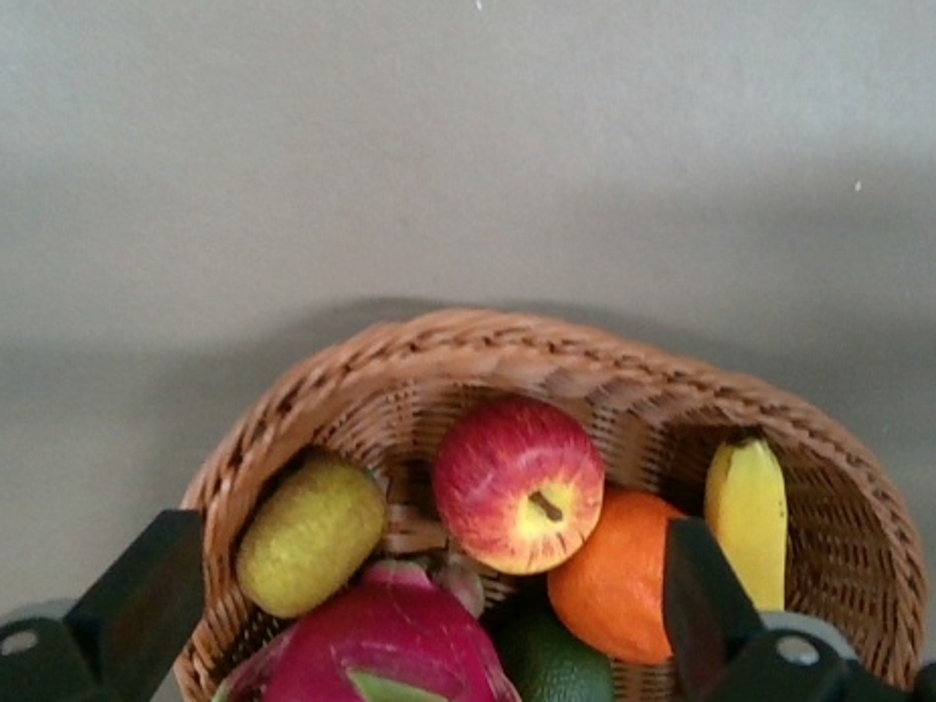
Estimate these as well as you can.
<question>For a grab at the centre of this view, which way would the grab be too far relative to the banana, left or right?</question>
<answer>left</answer>
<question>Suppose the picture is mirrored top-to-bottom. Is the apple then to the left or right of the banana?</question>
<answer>left</answer>
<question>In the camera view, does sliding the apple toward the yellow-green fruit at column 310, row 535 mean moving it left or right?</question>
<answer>left</answer>
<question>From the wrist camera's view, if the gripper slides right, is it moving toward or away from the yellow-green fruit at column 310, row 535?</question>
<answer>away from</answer>
